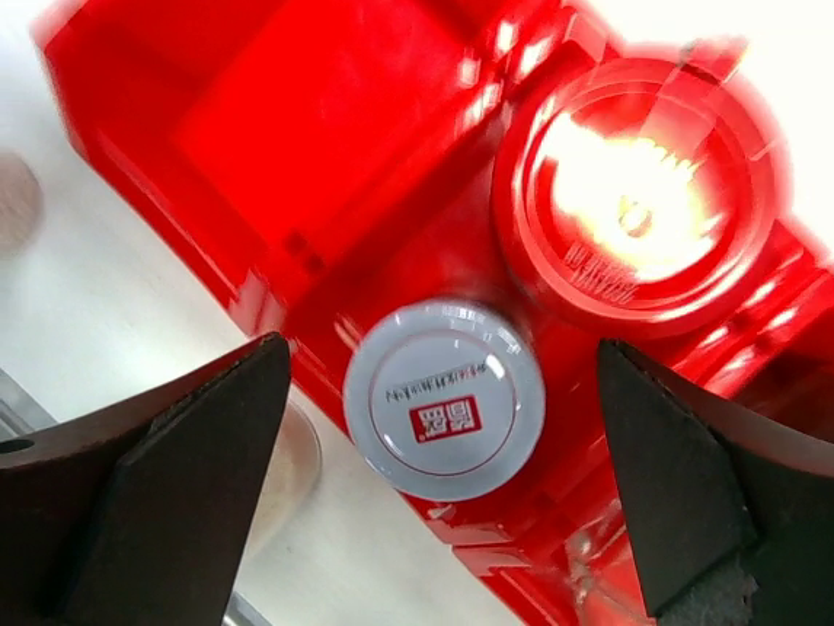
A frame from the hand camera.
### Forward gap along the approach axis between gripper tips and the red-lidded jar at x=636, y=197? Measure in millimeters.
10

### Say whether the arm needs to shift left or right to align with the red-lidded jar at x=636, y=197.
right

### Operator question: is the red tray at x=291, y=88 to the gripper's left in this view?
yes

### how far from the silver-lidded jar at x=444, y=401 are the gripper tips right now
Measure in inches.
1.0

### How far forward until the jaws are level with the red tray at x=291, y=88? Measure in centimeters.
15.4

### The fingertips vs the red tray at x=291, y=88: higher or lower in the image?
lower

